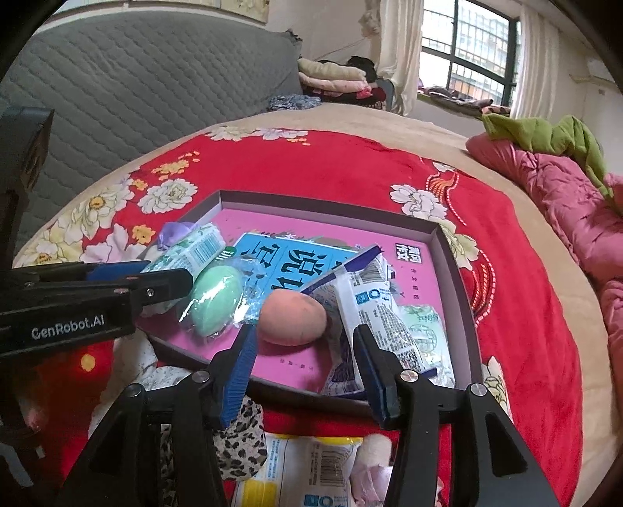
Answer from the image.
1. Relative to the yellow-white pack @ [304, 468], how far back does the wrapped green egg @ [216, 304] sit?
By about 2.3 inches.
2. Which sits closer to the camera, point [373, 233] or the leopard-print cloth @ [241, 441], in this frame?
The leopard-print cloth @ [241, 441] is closest.
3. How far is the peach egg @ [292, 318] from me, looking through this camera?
It's roughly 5.9 inches from the lens.
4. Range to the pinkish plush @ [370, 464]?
Roughly 4.0 inches.
